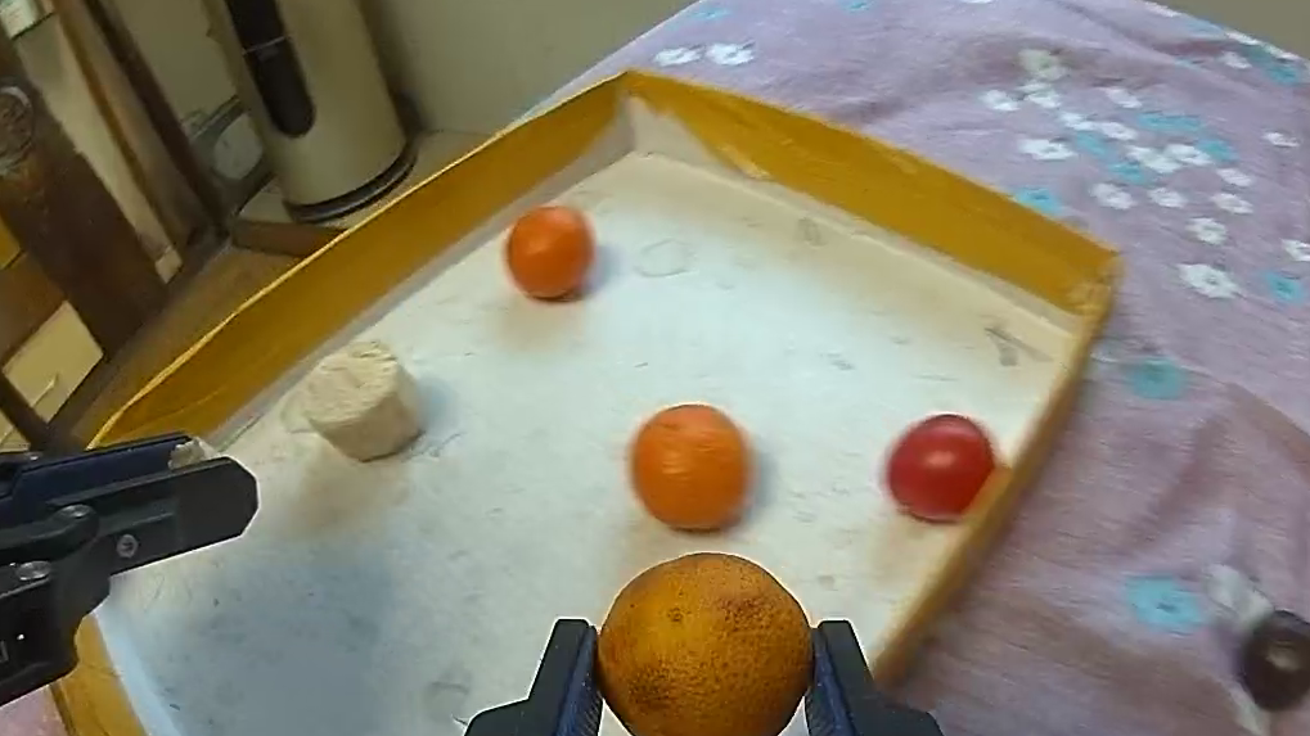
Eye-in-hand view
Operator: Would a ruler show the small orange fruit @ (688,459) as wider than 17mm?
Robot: Yes
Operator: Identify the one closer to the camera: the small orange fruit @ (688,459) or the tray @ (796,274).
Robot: Out of the small orange fruit @ (688,459) and the tray @ (796,274), closest to the camera is the small orange fruit.
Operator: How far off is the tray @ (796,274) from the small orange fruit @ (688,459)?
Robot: The small orange fruit @ (688,459) and the tray @ (796,274) sit about 0.112m from each other.
